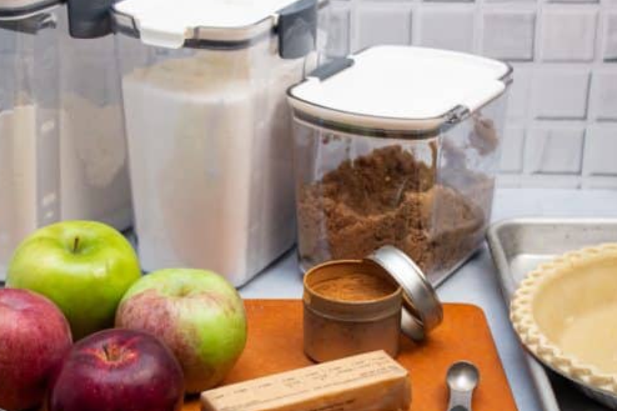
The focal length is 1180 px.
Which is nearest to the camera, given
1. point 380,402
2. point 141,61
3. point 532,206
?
point 380,402

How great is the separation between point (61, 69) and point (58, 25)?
1.6 inches

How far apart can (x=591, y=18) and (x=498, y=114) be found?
18 cm

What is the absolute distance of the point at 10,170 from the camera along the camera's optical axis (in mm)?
1040

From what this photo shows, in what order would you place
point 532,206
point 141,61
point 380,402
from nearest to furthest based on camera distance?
point 380,402
point 141,61
point 532,206

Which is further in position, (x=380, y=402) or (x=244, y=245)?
(x=244, y=245)

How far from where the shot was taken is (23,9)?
0.98 meters

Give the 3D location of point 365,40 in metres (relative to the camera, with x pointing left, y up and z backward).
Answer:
(-0.06, 0.18, -1.27)

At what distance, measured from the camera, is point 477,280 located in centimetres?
115

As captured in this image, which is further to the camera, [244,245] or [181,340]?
[244,245]

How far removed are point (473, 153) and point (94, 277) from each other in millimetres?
385

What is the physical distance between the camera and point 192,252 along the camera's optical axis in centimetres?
108

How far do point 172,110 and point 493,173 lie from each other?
1.12 ft

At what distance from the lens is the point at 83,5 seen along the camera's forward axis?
1028 mm

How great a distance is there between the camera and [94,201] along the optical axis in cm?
115

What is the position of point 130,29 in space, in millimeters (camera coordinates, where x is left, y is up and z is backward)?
(152, 151, -1012)

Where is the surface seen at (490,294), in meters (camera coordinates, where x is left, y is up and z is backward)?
(-0.17, -0.08, -1.12)

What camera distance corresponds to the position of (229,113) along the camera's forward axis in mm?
1015

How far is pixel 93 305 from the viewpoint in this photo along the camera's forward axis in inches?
37.9

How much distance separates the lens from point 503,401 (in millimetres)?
924

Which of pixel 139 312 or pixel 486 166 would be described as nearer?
pixel 139 312

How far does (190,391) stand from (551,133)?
57 cm

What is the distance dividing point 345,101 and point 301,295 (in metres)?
0.19
